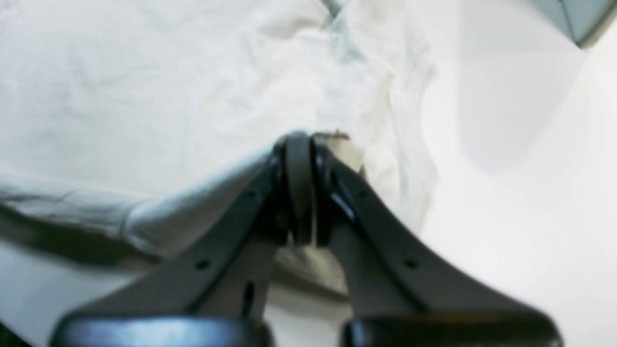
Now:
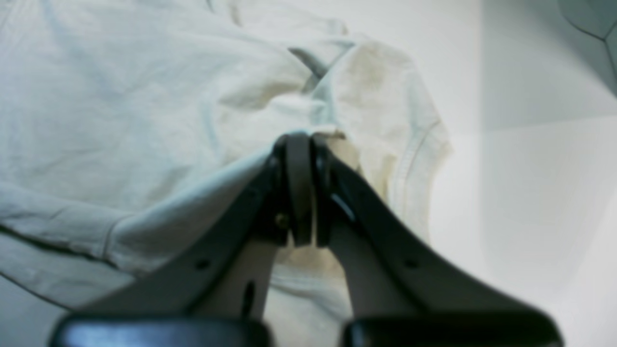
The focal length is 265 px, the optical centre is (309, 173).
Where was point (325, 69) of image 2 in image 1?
[339, 8]
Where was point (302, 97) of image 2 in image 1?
[321, 31]
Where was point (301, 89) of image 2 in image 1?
[321, 26]
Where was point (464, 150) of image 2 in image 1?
[447, 72]
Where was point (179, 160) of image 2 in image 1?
[223, 73]
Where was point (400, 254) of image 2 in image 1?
on the gripper
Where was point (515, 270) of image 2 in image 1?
[482, 150]
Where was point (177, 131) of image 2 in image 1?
[219, 52]
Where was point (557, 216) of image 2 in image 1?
[513, 117]
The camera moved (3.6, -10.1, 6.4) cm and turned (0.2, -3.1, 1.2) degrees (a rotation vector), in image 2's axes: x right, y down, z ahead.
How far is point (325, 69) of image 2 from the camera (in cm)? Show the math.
Same point in image 1: (339, 8)
Lens distortion: small
Corrected for the turn = (339, 8) rotated by (-0.2, 3.1, -1.2) degrees = (350, 7)
Disparity in y = 7 - 69 = -62 px
Pixels from centre = 7 - 173 = -166 px
Depth = (focal length · move down - pixels from centre · move ahead) / disparity = (265 · (-10.1) - (-166) · 6.4) / (-62) = (-2676.5 - (-1062.4)) / (-62) = -1614.1 / (-62) = 26.0 cm
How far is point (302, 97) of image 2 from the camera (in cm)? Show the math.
Same point in image 1: (321, 31)
Lens distortion: small
Corrected for the turn = (321, 31) rotated by (-0.2, 3.1, -1.2) degrees = (332, 31)
Disparity in y = 31 - 97 = -66 px
Pixels from centre = 31 - 173 = -142 px
Depth = (focal length · move down - pixels from centre · move ahead) / disparity = (265 · (-10.1) - (-142) · 6.4) / (-66) = (-2676.5 - (-908.8)) / (-66) = -1767.7 / (-66) = 26.8 cm
